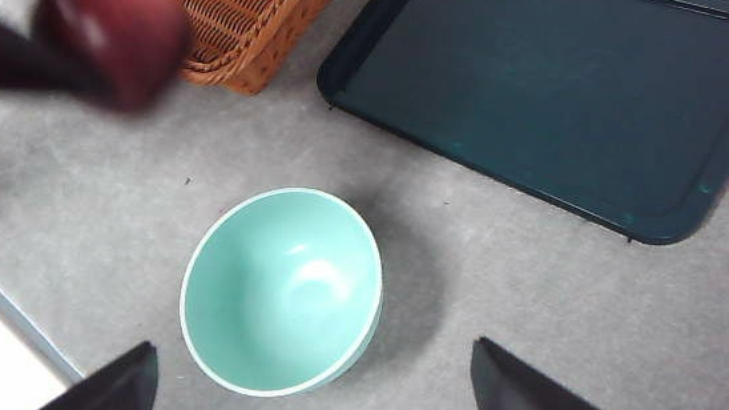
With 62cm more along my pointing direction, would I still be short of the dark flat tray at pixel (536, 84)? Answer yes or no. No.
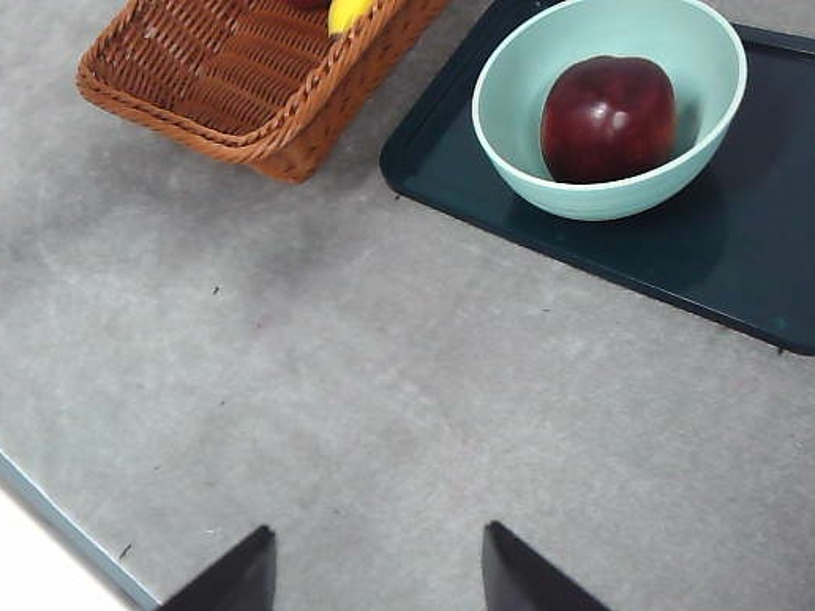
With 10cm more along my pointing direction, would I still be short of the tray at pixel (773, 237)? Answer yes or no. Yes.
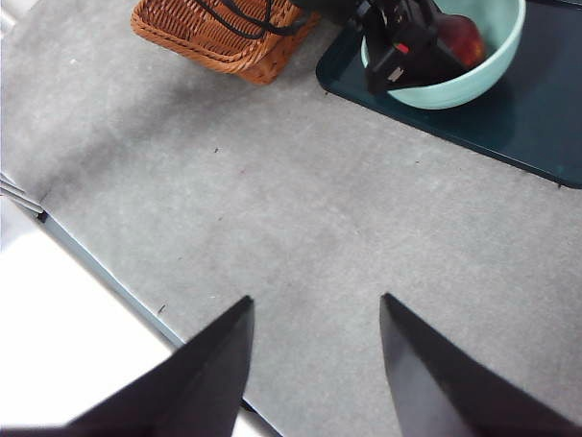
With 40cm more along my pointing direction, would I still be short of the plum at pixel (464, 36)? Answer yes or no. No.
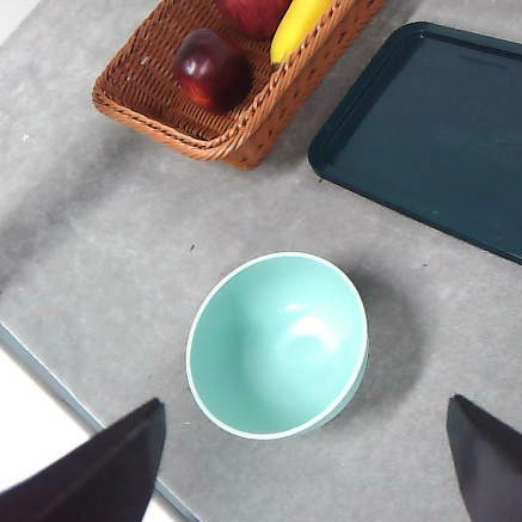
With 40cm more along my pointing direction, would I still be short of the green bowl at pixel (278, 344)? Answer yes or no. No.
